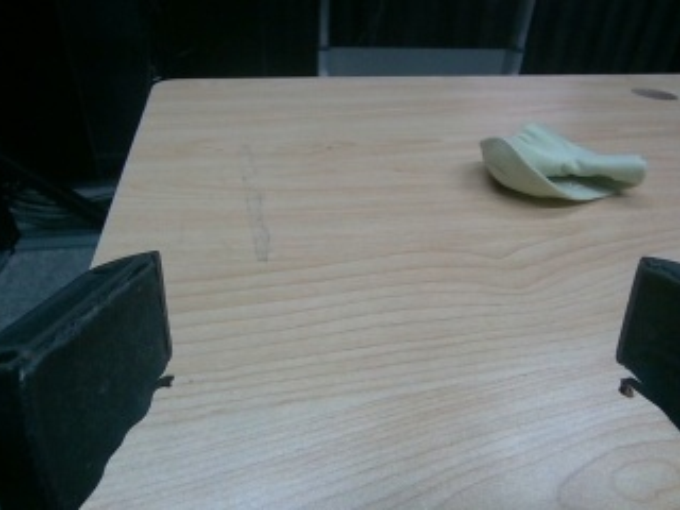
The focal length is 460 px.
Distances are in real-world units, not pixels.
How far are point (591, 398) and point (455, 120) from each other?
1.025ft

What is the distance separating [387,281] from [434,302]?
25mm

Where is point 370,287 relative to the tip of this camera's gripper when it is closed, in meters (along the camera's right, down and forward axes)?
(0.002, 0.008, 0.103)

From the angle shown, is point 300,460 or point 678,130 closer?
point 300,460

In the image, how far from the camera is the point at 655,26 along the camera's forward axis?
1.700 m

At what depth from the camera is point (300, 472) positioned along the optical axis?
5.53 inches

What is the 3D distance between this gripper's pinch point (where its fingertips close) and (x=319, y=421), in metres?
0.067

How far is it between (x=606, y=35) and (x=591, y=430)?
2.004 meters

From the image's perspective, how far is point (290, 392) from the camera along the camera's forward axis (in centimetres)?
16.5

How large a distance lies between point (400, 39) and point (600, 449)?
65.79 inches

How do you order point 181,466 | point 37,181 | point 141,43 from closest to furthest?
point 181,466 → point 37,181 → point 141,43

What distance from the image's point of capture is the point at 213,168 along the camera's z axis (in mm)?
318

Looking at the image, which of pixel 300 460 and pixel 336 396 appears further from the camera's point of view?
pixel 336 396

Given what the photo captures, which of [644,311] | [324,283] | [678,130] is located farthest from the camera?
[678,130]

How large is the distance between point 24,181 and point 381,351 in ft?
4.345

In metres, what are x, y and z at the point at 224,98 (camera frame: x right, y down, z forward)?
(-0.114, -0.153, 0.455)

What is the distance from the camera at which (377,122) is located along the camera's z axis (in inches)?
16.18

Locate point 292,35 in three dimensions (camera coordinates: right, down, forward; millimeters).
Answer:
(-158, -730, 1532)

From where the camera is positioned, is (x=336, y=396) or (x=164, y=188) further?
(x=164, y=188)

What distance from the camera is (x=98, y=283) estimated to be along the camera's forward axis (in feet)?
0.242

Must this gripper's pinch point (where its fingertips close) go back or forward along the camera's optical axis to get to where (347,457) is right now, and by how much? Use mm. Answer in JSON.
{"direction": "forward", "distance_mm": 31}

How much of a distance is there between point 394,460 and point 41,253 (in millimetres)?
1333

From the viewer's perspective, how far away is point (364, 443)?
0.489 ft

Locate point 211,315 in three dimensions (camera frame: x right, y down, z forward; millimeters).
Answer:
(-54, 26, 197)

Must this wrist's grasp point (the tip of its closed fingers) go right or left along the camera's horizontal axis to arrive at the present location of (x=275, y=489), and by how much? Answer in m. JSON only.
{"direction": "left", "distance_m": 0.031}

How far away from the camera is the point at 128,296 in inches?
2.95

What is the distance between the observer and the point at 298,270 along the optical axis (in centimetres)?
22.5
